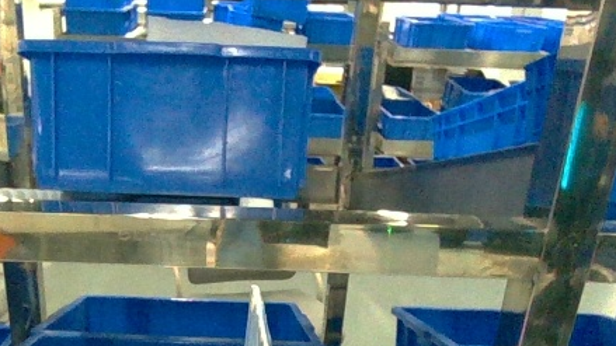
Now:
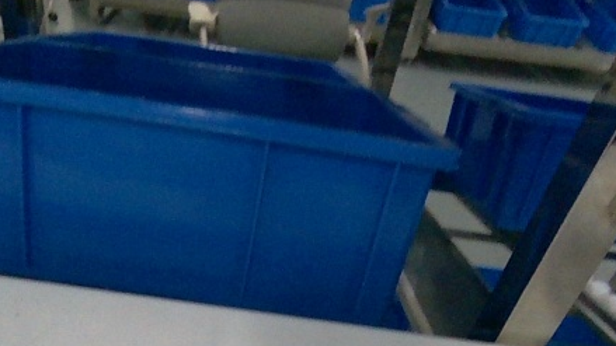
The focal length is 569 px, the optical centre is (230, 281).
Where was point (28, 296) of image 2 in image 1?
out of view
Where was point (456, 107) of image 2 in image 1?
[400, 330]
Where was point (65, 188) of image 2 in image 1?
out of view
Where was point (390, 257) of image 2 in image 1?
out of view
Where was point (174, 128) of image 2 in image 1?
out of view
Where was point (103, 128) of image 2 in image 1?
out of view
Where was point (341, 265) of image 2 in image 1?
out of view
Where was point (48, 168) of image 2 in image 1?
out of view
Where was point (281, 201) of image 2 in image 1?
out of view
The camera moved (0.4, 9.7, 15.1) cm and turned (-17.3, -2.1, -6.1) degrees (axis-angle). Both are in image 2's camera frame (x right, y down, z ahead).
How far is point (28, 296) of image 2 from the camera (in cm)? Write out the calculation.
In image 1: out of view, so can't triangulate
Depth by eye ≈ 40.7 cm
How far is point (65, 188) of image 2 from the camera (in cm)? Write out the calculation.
In image 1: out of view, so can't triangulate
Depth by eye ≈ 45.1 cm
